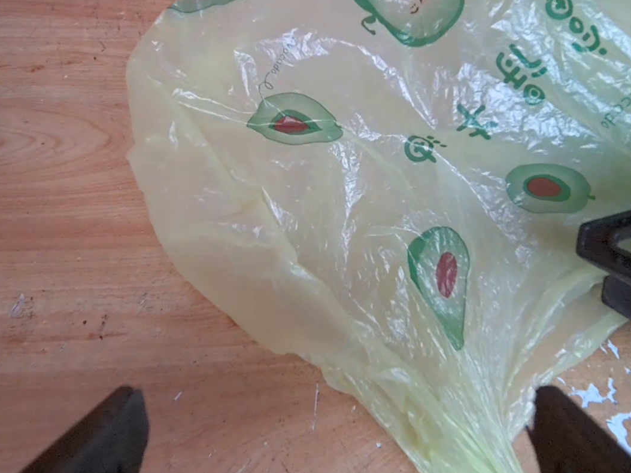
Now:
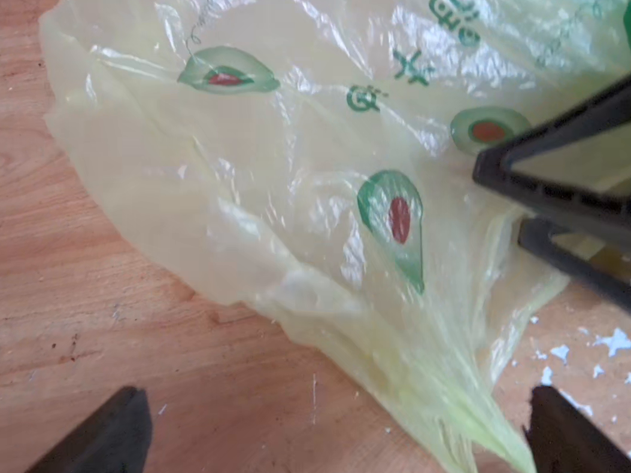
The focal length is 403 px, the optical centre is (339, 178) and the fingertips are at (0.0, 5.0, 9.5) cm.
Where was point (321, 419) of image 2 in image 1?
[319, 426]
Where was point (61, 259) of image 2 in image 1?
[99, 243]
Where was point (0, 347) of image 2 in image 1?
[36, 316]
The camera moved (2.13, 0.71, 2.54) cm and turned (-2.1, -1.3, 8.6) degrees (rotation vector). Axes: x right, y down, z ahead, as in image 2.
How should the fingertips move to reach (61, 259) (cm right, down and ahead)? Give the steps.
Match in image 1: (99, 243)
Lens distortion: small
With the camera's turn undone = (99, 243) rotated by (2.1, 1.3, -8.6) degrees = (124, 261)
Shift in x = 124 - 61 = 63 px
Pixels from centre = 124 - 339 = -215 px
Depth = (focal length · move right - pixels from centre · move ahead) / shift = (403 · 2.13 - (-215) · 2.54) / 63 = (858.39 - (-546.1)) / 63 = 1404.49 / 63 = 22.3 cm
Right of the camera ≈ -15.5 cm
Down from the camera ≈ 4.2 cm
From the fingertips = (right, down, depth) - fingertips = (-15.5, 4.2, 22.3) - (0.0, 5.0, 9.5) = (-15.5, -0.8, 12.8) cm
Is that point where the fingertips would close? no
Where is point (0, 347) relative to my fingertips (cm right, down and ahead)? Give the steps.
Match in image 1: (36, 316)
Lens distortion: small
With the camera's turn undone = (36, 316) rotated by (2.1, 1.3, -8.6) degrees = (76, 339)
Shift in x = 76 - 0 = 76 px
Pixels from centre = 76 - 339 = -263 px
Depth = (focal length · move right - pixels from centre · move ahead) / shift = (403 · 2.13 - (-263) · 2.54) / 76 = (858.39 - (-668.02)) / 76 = 1526.41 / 76 = 20.1 cm
Right of the camera ≈ -17.0 cm
Down from the camera ≈ 7.9 cm
From the fingertips = (right, down, depth) - fingertips = (-17.0, 7.9, 20.1) - (0.0, 5.0, 9.5) = (-17.0, 2.9, 10.6) cm
Is that point where the fingertips would close? no
